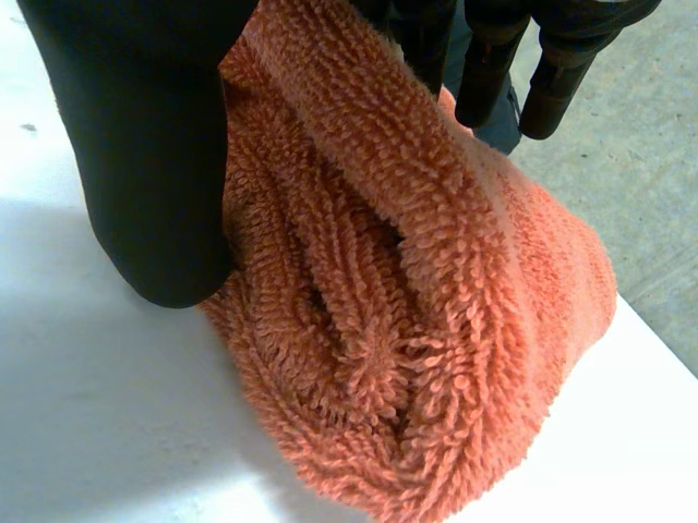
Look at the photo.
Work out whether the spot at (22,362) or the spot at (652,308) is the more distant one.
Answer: The spot at (652,308).
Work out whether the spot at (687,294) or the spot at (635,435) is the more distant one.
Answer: The spot at (687,294).
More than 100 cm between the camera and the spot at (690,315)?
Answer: Nope.
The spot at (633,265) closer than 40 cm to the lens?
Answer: Nope.
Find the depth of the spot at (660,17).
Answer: The spot at (660,17) sits about 61.5 cm away.
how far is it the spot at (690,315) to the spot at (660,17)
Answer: About 42.7 cm, straight-line.
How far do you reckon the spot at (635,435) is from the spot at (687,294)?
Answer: About 42.8 cm.
